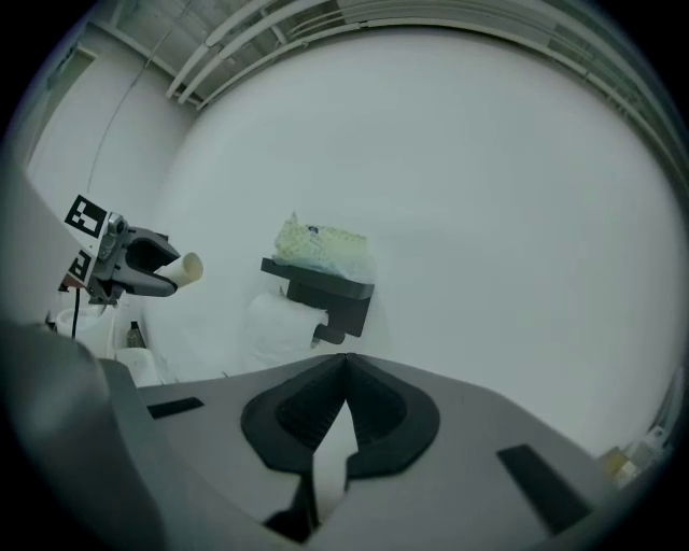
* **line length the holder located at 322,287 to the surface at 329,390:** 13.2 cm
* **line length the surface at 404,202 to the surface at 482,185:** 15.8 cm
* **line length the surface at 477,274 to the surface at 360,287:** 20.0 cm
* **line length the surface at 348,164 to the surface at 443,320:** 35.5 cm
